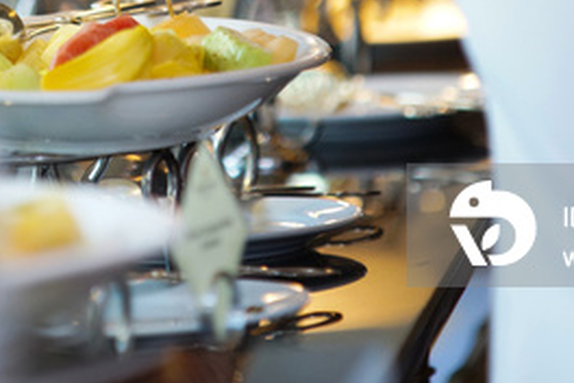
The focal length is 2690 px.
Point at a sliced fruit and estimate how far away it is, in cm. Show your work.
Location: (105, 62)
Edges: (42, 88), (151, 42)
Span in the image = sqrt((151 - 42)^2 + (88 - 42)^2) = 118 px
True span ≈ 7.4 cm
Depth = focal length * true span / span in the image = 2690 * 7.4 / 118 = 168.7 cm
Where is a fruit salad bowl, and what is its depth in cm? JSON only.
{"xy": [81, 107], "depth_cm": 165.5}
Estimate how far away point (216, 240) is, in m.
1.523
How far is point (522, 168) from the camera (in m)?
1.531
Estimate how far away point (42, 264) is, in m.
1.390
